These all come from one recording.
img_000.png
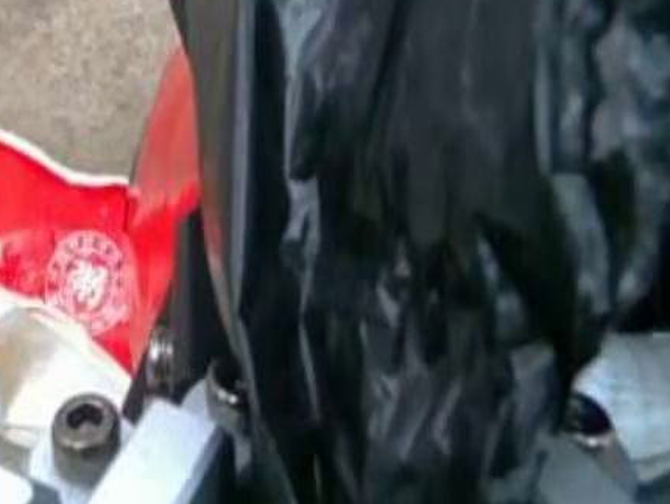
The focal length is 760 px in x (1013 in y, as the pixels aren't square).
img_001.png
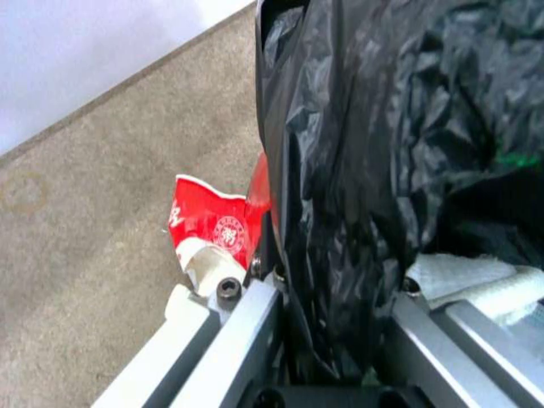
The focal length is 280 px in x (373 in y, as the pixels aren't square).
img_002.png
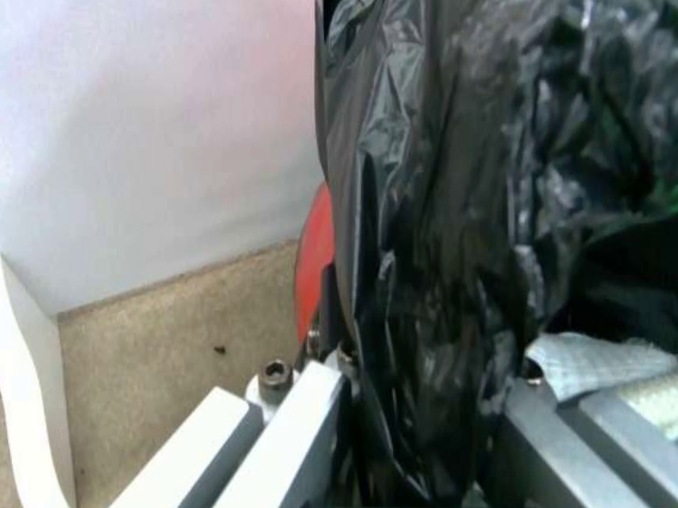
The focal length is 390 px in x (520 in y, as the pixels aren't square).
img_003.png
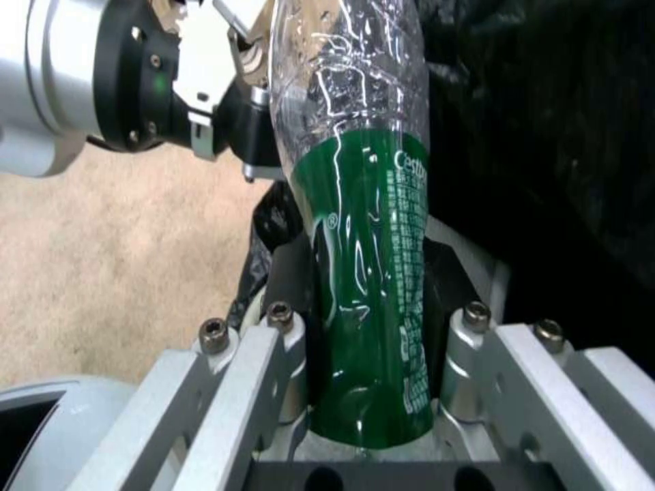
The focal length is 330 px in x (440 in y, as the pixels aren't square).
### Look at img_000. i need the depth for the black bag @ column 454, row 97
2.7 inches

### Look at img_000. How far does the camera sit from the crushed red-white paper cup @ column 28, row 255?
13.1 inches

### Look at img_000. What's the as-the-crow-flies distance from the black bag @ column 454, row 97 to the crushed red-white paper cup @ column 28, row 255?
12.0 inches

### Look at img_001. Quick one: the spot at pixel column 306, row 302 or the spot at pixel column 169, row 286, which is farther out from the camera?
The spot at pixel column 169, row 286

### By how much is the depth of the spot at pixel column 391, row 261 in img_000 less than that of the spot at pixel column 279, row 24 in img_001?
1.6 inches

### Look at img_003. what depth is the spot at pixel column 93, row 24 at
6.8 inches

